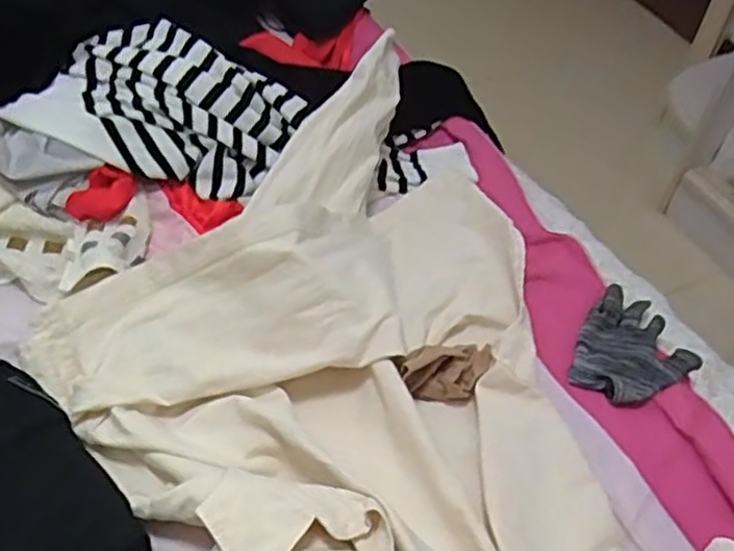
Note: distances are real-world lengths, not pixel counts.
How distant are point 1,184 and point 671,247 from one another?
52.60 inches

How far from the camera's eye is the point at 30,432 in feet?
1.96

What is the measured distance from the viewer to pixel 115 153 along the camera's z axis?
2.736 ft

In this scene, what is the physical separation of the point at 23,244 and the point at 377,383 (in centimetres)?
43.4

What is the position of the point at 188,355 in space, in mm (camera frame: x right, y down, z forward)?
(-163, 76, 684)

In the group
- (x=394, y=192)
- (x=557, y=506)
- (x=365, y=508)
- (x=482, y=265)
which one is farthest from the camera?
(x=394, y=192)

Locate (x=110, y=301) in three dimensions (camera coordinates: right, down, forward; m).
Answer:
(-0.240, 0.027, 0.709)

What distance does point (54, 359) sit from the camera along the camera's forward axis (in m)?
0.68

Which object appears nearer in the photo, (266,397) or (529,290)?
(266,397)

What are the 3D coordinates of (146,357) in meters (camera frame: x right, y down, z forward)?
(-0.201, 0.078, 0.683)

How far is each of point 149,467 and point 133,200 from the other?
0.33 metres

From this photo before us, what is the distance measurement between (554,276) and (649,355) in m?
0.14

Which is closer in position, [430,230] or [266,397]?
[266,397]

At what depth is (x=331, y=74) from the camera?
1.04 metres

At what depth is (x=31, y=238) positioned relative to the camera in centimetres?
82.5

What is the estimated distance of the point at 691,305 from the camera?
1607mm

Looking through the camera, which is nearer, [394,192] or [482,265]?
[482,265]

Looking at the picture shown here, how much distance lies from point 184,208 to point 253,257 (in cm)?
21.2

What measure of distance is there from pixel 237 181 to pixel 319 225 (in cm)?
19.3

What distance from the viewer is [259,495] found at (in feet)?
1.72

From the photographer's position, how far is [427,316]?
0.80 m

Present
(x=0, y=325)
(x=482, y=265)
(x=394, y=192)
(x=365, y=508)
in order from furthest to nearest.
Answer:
1. (x=394, y=192)
2. (x=482, y=265)
3. (x=0, y=325)
4. (x=365, y=508)

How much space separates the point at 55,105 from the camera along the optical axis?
858mm
